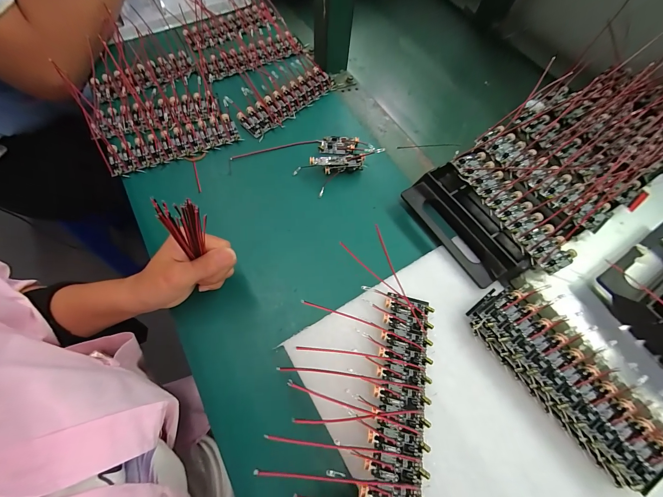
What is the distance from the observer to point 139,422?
0.629 feet

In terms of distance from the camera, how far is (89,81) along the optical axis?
39.0 centimetres

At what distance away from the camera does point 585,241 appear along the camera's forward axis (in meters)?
0.307

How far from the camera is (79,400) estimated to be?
6.84 inches

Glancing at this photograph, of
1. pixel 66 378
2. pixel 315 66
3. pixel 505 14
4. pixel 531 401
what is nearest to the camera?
pixel 66 378

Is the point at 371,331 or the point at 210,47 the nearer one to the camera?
the point at 371,331

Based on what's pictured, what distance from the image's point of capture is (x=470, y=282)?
0.946ft

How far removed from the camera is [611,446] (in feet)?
0.711

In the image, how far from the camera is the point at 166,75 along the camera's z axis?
16.08 inches

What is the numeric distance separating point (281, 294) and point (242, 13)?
0.496m

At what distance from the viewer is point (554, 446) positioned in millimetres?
228

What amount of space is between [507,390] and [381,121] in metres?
0.352

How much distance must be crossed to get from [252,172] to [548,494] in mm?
411

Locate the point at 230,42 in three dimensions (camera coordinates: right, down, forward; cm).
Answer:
(-15.9, -32.4, 43.9)

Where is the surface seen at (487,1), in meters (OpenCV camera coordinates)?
(0.294, -0.464, 0.524)

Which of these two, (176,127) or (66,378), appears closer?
(66,378)

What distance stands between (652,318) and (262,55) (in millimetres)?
565

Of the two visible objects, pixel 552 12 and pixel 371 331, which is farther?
pixel 552 12

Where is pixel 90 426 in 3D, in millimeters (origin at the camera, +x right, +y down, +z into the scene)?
(-147, 109, 170)

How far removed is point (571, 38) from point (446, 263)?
2.507 feet

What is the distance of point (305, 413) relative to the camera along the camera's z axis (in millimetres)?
239

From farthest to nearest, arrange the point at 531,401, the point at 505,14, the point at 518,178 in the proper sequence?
the point at 505,14
the point at 518,178
the point at 531,401

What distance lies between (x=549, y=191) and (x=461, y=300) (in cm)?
16.7
